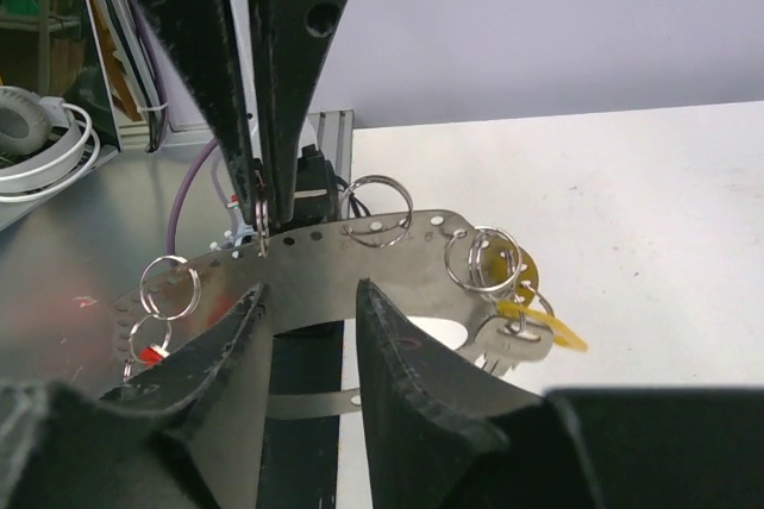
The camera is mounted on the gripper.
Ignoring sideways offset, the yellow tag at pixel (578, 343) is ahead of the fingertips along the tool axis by 11.8 cm.
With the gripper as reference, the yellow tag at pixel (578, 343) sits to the right.
